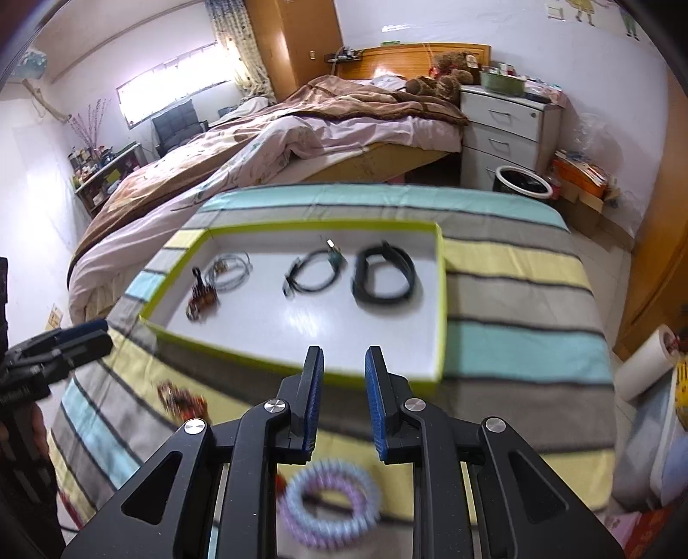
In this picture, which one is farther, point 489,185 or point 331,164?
point 489,185

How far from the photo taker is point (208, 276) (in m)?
0.276

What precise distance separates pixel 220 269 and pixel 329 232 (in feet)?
0.437

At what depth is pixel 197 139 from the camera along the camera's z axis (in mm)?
1520

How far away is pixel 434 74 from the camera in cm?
106.7

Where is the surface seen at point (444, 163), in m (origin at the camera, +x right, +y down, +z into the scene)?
(0.533, -0.653, 1.194)

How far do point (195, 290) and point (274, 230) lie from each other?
0.109 meters

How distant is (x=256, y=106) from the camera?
2.025 meters

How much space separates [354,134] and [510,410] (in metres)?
0.929

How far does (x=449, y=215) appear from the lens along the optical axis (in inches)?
11.14

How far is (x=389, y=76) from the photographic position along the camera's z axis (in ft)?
4.490

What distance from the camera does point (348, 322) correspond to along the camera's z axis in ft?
0.688

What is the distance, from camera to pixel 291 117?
716 mm

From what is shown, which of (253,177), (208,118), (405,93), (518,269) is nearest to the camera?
(518,269)

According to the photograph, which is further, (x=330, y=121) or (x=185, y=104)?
(x=185, y=104)

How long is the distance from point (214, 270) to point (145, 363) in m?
0.133

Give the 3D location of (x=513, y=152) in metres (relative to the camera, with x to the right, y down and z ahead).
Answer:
(0.728, -0.580, 0.836)

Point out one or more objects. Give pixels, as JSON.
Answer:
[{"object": "coiled hair tie", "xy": [329, 503]}]
